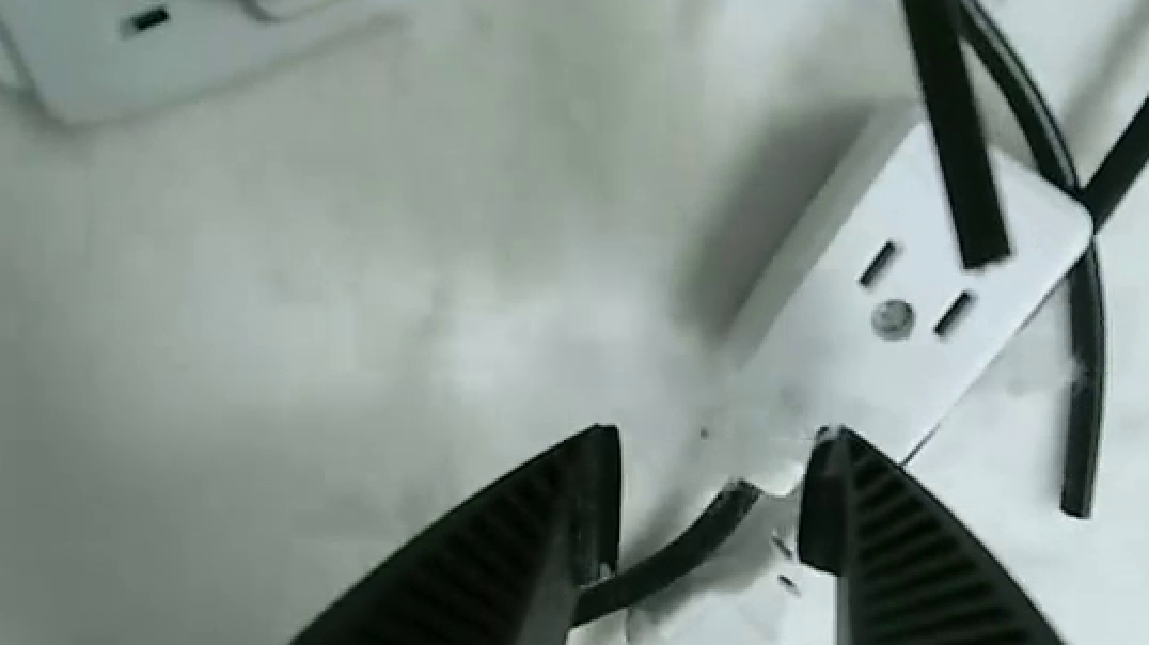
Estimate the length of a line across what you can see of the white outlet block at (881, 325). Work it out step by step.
Actual size ≈ 3.4 cm
Edge pixels: (779, 251), (968, 388)
Apparent size = √((968 − 779)² + (388 − 251)²) = 233 px
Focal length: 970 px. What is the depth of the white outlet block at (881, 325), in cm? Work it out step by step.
Depth = focal length × actual size / apparent size = 970 × 3.4 / 233 = 14.2 cm
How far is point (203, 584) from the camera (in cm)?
16.6
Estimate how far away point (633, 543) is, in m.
0.162
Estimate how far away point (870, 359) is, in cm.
14.2
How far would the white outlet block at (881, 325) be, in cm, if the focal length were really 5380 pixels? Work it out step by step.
Depth = focal length × actual size / apparent size = 5380 × 3.4 / 233 = 78.5 cm
